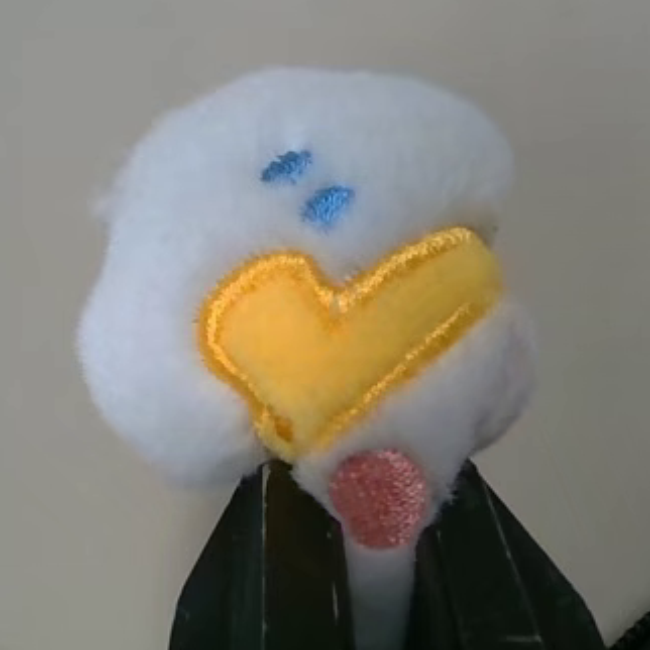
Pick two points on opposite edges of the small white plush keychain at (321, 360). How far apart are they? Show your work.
Physical span ≈ 4.2 cm
Opposite edges: (106, 262), (494, 439)
Span in the image = sqrt((494 - 106)^2 + (439 - 262)^2) = 426 px
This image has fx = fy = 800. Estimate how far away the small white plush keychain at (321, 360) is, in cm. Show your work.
Distance from the camera = focal length * physical span / span in the image = 800 * 4.2 / 426 = 7.9 cm
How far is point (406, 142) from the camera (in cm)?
7.6
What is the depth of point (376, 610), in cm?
7.1
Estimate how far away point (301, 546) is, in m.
0.068
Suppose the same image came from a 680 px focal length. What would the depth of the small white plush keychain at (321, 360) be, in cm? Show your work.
Distance from the camera = focal length * physical span / span in the image = 680 * 4.2 / 426 = 6.7 cm
